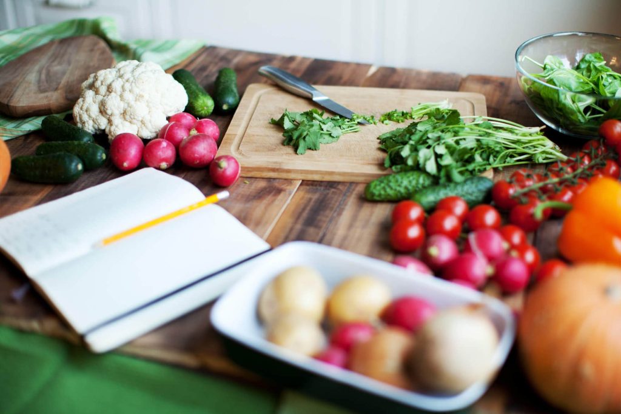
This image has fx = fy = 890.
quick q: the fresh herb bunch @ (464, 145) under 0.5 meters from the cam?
no
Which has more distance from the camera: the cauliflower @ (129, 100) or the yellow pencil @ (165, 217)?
The cauliflower is the farther one.
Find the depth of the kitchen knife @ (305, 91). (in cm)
Estimated at 122.3 centimeters.
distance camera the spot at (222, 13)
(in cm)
It's roughly 150.8 centimeters from the lens.
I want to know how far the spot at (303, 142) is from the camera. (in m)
Somewhere near 1.088 meters.
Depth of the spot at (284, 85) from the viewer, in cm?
Around 125.0 centimeters.
